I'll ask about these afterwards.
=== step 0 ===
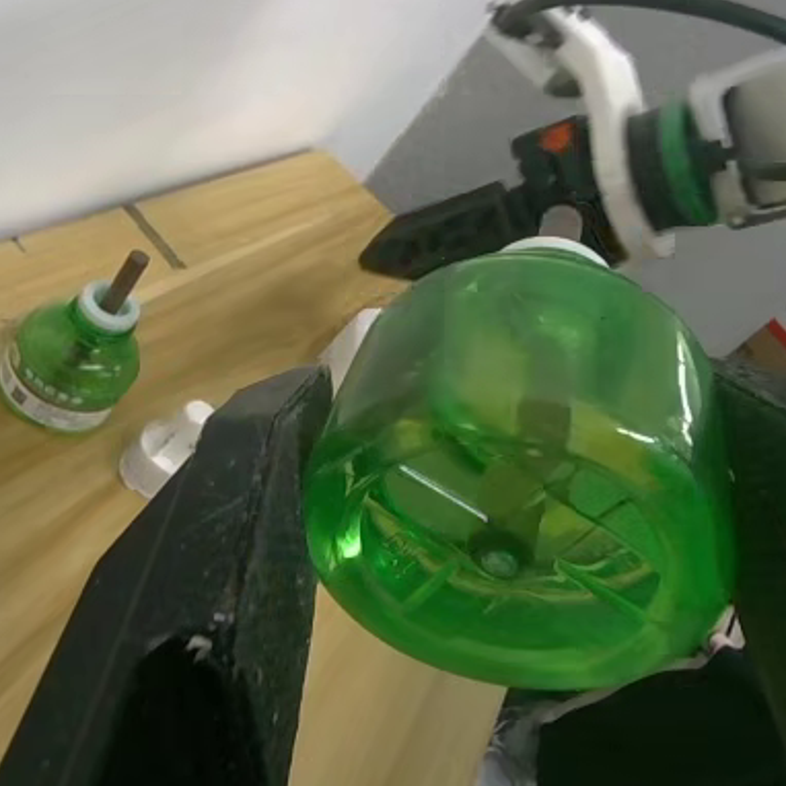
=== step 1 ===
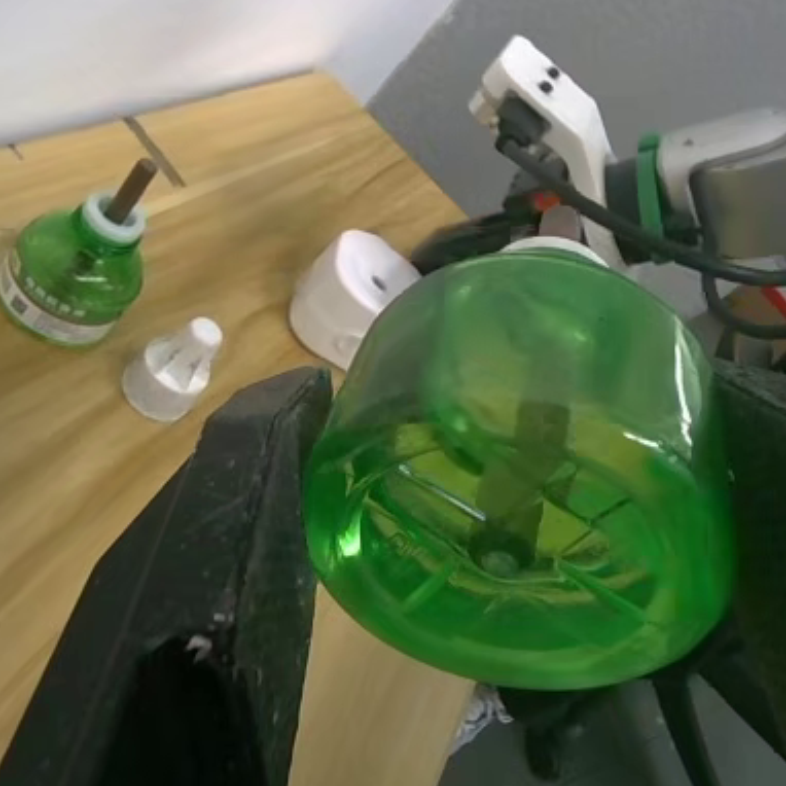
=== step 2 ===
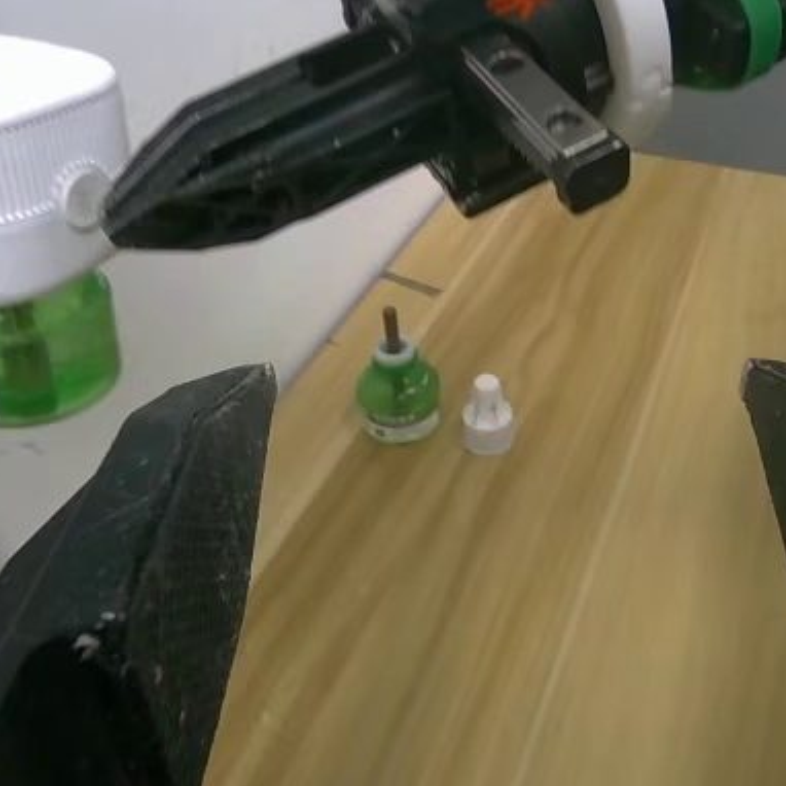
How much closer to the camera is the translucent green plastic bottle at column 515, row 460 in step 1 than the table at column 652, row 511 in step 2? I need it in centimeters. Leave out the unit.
30.6

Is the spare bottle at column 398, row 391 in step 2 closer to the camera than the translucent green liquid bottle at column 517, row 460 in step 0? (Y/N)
N.

